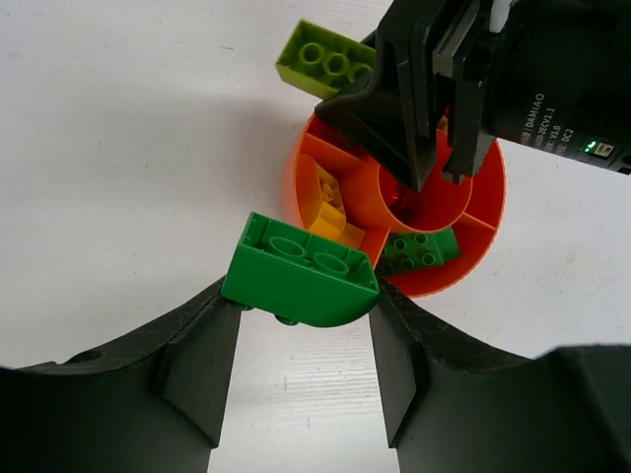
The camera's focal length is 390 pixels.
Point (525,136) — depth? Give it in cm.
15 cm
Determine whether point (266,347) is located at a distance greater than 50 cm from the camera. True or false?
false
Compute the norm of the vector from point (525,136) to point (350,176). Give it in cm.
12 cm
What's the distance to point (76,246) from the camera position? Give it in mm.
287 mm
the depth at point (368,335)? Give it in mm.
347 mm
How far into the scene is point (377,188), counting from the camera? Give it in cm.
22 cm
